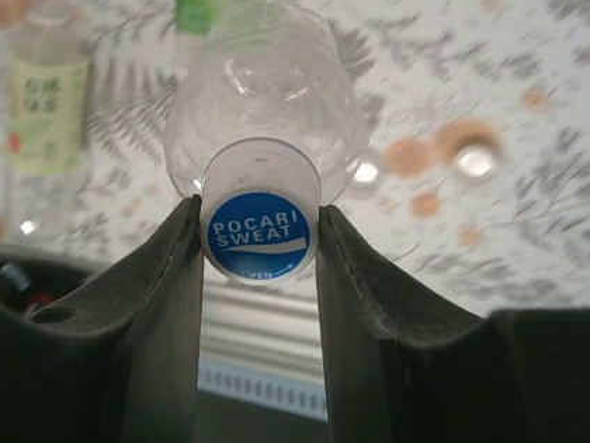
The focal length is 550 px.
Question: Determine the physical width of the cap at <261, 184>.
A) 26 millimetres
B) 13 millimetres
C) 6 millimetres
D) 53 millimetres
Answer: A

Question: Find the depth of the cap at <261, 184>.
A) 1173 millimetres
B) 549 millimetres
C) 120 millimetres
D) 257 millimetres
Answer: C

